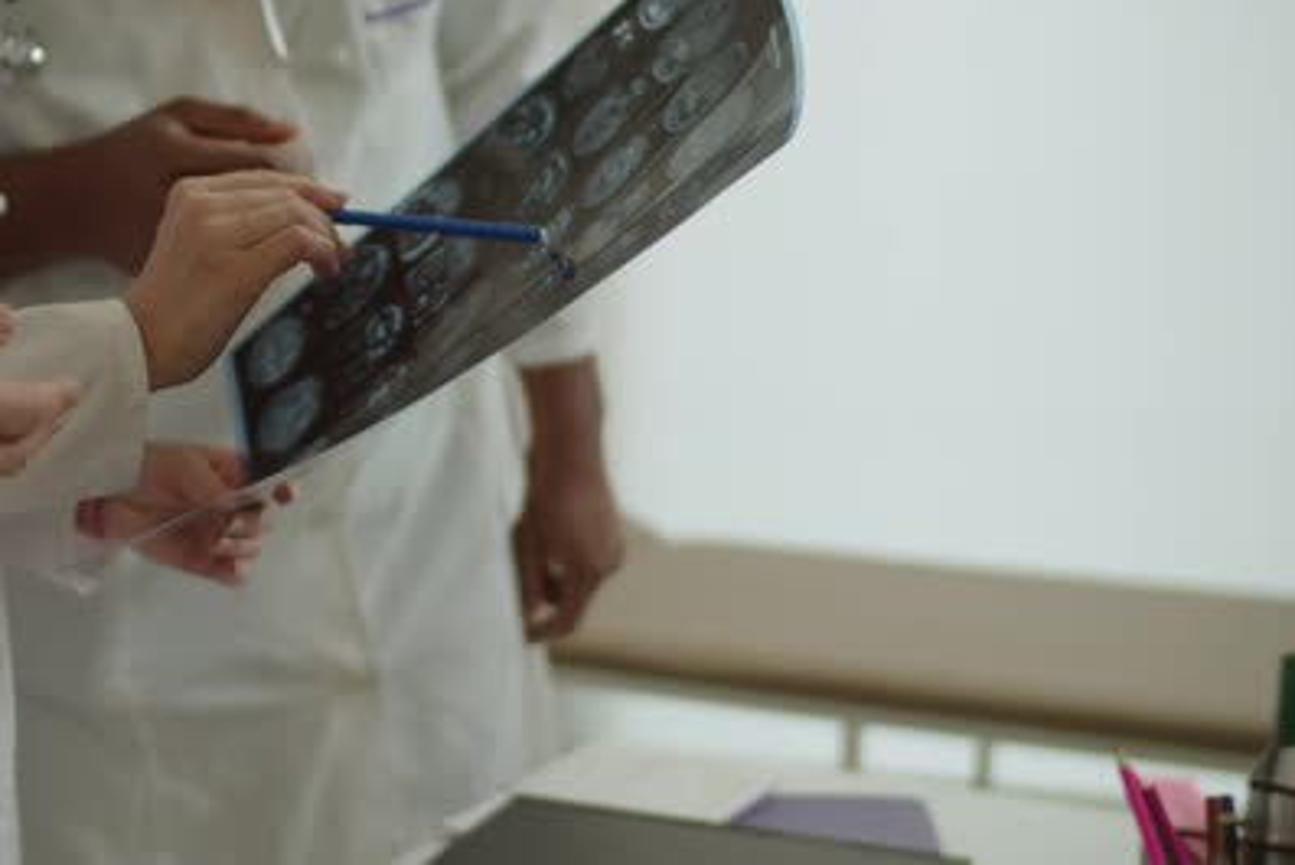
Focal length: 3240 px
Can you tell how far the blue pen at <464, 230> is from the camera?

1.39 m.

